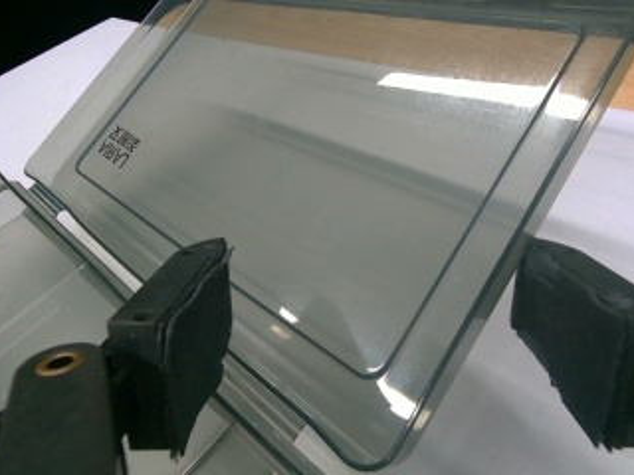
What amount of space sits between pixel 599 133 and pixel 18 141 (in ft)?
1.14

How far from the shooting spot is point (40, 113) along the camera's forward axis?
12.90 inches

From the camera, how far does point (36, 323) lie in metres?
0.12

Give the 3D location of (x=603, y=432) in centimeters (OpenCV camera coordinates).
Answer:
(4.6, 3.2, 6.7)

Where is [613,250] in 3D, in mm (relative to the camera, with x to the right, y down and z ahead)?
(95, 4, 133)

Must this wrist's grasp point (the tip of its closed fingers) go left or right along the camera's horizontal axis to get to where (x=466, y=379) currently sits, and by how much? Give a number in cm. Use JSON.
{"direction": "right", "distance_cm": 2.9}

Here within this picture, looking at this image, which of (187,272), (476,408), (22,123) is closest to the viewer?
(187,272)

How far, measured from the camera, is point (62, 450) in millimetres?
48

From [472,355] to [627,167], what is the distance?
0.10 meters

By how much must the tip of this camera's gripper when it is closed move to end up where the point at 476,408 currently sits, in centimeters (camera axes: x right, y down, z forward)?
(2.9, 3.9, 0.1)

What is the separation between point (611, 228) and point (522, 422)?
0.244 ft

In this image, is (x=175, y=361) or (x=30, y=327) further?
(x=30, y=327)

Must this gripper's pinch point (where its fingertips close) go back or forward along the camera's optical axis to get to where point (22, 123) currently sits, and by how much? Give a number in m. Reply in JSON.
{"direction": "forward", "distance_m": 0.212}

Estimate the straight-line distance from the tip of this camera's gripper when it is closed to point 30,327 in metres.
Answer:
0.10

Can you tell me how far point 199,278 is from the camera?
8.0 centimetres

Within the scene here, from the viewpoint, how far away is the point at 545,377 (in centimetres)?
11.4

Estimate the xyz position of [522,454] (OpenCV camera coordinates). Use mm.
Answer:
(50, 53, 103)

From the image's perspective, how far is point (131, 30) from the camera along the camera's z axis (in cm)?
41.1

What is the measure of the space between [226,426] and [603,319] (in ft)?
0.33

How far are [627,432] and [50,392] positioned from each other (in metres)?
0.08

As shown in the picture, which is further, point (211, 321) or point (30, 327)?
point (30, 327)

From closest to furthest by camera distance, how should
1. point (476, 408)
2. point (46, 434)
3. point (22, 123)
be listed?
point (46, 434), point (476, 408), point (22, 123)

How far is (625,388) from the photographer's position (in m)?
0.06

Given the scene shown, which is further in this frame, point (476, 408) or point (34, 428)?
point (476, 408)

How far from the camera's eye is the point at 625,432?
6.5cm

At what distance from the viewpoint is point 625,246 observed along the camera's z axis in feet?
0.44
